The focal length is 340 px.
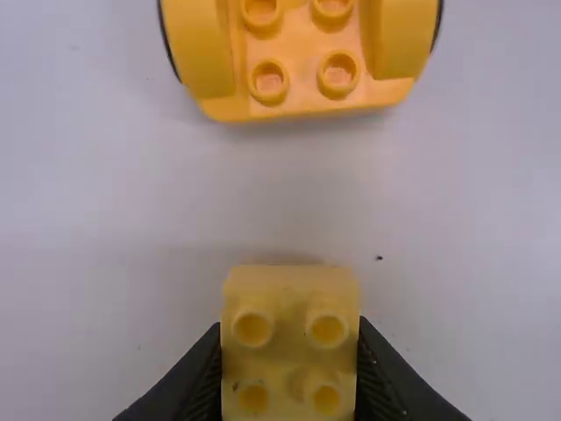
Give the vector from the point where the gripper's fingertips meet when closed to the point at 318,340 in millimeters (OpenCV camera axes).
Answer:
(6, -7, -21)

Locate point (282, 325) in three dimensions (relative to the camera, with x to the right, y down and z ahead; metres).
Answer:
(-0.001, 0.025, 0.077)

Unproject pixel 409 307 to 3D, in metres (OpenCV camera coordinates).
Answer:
(0.038, 0.029, 0.106)

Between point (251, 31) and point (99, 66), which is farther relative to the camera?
point (99, 66)

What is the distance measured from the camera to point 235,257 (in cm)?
10.6

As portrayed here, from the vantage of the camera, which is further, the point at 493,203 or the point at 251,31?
the point at 493,203

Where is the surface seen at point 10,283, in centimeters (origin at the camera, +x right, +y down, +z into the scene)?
(-9.0, 2.3, 11.0)

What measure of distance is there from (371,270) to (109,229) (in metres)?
0.083

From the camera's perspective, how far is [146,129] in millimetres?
103

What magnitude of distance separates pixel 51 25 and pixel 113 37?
0.062ft

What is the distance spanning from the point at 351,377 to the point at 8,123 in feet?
0.405

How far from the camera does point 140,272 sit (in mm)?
108

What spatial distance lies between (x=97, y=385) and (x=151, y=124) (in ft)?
0.287

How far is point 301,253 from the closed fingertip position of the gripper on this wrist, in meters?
0.025

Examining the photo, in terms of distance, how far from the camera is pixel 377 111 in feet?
0.327

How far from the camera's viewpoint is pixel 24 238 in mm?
108

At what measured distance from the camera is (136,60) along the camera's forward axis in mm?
101

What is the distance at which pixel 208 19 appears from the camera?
7.0 cm

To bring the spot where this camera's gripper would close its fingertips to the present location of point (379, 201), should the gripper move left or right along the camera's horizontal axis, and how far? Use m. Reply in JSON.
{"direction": "right", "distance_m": 0.027}

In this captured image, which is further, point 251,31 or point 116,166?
point 116,166

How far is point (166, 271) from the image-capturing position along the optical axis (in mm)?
108

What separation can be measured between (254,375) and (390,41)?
0.261 ft

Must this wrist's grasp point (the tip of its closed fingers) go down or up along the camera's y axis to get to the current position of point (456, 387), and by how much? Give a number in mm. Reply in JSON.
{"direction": "down", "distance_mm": 21}

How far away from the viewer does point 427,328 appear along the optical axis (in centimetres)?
10.6

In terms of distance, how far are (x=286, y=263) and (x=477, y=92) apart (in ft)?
0.247
